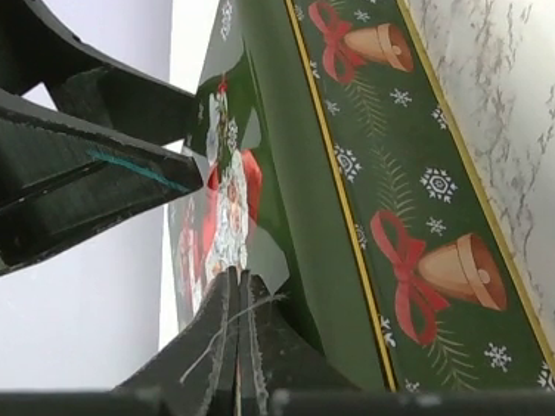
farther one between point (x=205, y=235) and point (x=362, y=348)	point (x=205, y=235)
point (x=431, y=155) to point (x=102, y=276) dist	28 inches
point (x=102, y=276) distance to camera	32 inches
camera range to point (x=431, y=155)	7 inches
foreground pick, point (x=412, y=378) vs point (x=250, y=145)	point (x=412, y=378)
